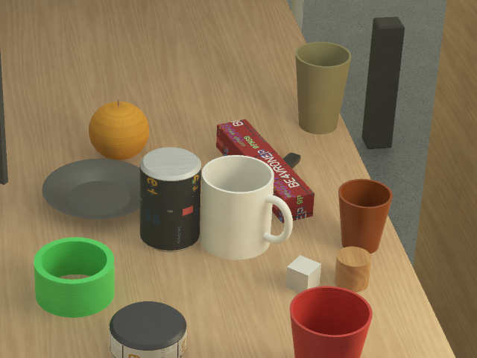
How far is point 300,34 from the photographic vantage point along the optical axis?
2.235 m

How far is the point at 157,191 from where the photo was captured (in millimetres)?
1663

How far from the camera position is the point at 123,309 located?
155.3cm

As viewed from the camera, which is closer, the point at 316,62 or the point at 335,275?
the point at 335,275

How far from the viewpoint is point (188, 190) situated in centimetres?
166.9

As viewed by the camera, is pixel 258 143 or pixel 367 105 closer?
pixel 258 143

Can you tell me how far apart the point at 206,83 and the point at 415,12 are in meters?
2.153

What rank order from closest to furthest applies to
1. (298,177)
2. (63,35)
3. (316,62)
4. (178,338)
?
(178,338) < (298,177) < (316,62) < (63,35)

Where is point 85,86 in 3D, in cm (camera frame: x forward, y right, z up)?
(206.2, -22.6, 13.7)

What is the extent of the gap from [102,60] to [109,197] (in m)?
0.390

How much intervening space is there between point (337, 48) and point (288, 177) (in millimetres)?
251

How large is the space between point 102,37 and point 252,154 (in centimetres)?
46.5

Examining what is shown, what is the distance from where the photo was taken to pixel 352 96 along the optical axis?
367.4cm

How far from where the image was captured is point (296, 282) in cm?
164.6

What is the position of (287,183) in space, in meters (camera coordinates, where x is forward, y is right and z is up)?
(1.788, 0.062, -0.005)

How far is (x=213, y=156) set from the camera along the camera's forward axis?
1.907 metres

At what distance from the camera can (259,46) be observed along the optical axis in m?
2.193
